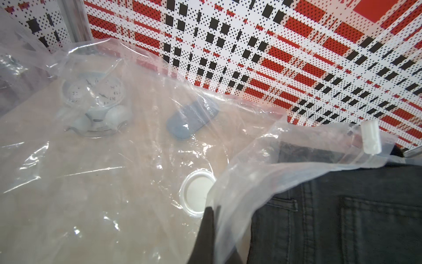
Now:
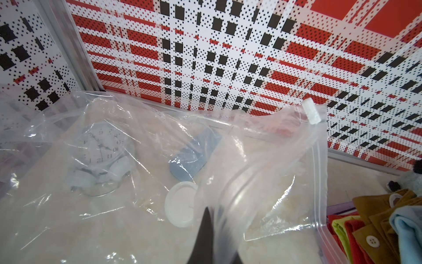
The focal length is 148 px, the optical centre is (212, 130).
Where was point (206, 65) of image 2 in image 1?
[208, 33]
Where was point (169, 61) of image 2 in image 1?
[171, 24]
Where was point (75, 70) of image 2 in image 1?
[69, 20]
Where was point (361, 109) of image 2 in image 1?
[343, 93]
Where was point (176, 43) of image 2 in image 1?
[181, 4]
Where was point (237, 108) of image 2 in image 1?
[233, 84]
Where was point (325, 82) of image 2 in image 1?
[315, 63]
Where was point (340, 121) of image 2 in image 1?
[324, 106]
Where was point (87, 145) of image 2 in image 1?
[82, 91]
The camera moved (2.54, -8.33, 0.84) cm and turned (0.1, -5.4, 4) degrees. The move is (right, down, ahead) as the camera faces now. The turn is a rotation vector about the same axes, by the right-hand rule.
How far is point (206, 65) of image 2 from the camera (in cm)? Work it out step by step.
Same point in image 1: (208, 33)
Lens distortion: small, but non-square pixels can throw off triangulation
Estimated depth ≈ 38.9 cm
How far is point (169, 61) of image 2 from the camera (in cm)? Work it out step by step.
Same point in image 1: (171, 24)
Lens distortion: small, but non-square pixels can throw off triangulation
Estimated depth ≈ 39.2 cm
